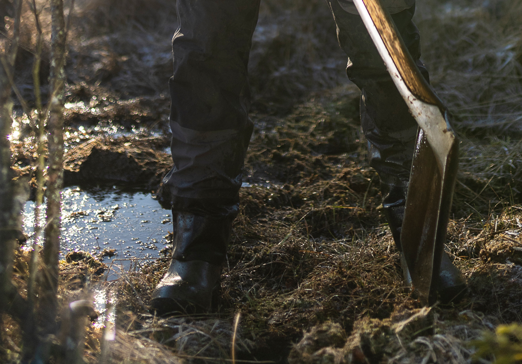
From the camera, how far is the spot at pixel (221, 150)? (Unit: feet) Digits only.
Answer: 6
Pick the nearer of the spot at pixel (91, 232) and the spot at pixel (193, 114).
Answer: spot at pixel (193, 114)
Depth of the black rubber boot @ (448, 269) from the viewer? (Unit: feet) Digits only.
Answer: 6
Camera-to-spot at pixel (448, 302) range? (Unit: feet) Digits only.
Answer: 6
